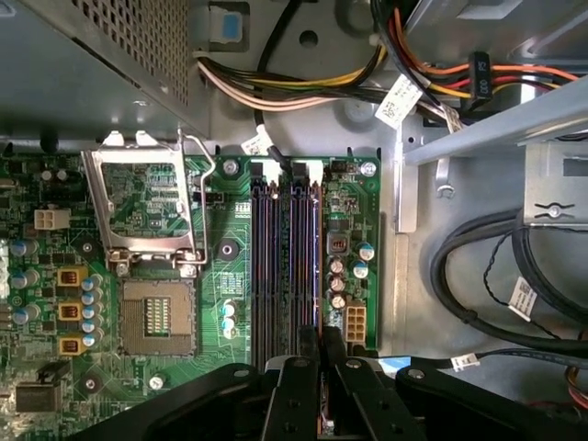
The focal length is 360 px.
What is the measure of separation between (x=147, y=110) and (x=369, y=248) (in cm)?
11.9

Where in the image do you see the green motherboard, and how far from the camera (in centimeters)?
(157, 211), 19.0 centimeters

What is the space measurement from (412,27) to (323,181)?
78 mm

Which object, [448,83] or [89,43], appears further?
[448,83]

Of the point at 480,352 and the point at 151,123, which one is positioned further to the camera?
the point at 480,352

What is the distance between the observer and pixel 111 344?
194 mm

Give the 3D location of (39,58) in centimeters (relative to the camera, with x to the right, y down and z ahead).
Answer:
(-5.9, -3.9, 8.3)

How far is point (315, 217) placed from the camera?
178 millimetres

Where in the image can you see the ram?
(315, 266)

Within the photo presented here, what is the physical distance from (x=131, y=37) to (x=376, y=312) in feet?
0.539

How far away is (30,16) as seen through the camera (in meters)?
0.064

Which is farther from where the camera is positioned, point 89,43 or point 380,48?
point 380,48

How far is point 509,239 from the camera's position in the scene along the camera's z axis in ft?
0.672

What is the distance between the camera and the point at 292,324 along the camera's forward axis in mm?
185

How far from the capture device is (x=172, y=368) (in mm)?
196

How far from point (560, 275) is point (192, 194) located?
210mm

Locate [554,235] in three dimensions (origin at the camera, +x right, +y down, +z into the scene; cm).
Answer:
(14.7, 0.6, 20.3)

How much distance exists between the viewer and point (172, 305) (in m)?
0.192

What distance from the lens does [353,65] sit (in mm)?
196
